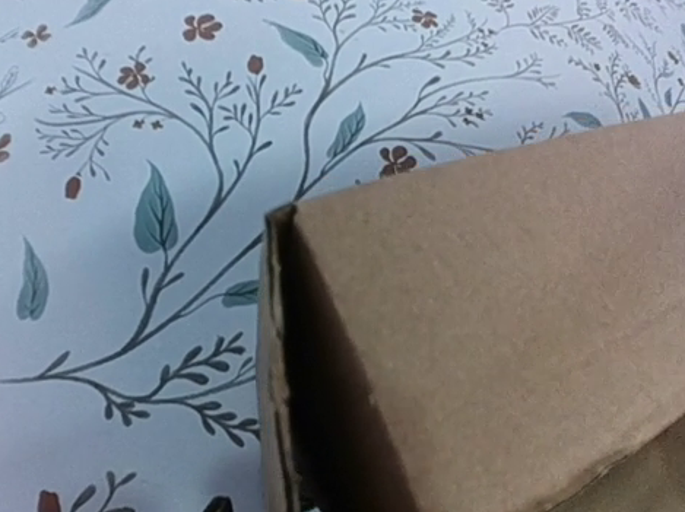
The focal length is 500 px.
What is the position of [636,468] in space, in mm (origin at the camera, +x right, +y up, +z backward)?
(122, -87, -169)

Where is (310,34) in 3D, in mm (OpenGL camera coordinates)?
(-13, 93, -194)

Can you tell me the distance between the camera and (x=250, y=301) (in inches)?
5.90

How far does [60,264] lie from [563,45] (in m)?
0.266

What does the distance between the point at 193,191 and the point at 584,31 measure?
251 millimetres

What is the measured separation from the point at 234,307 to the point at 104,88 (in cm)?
9.5

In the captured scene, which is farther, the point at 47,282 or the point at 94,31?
the point at 94,31

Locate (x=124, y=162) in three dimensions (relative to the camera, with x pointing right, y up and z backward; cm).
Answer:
(-7.2, 3.1, -15.3)

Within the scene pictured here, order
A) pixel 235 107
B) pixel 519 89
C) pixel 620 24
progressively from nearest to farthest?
pixel 235 107 < pixel 519 89 < pixel 620 24

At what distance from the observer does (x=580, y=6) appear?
269 millimetres

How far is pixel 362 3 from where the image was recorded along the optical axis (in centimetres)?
21.0

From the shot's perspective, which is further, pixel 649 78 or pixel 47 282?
pixel 649 78

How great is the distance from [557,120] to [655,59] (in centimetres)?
14.4

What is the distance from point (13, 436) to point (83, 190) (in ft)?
0.265

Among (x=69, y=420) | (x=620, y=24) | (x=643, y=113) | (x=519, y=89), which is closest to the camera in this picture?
(x=69, y=420)

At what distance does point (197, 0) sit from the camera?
0.186m

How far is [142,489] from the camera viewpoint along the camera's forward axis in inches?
4.80

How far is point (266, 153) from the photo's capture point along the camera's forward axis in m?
0.169

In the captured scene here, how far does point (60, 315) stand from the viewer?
0.432 ft

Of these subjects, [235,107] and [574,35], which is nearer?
[235,107]

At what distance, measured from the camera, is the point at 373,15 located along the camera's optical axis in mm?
209

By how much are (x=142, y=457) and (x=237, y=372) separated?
3.8 centimetres

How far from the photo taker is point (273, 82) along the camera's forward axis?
180mm
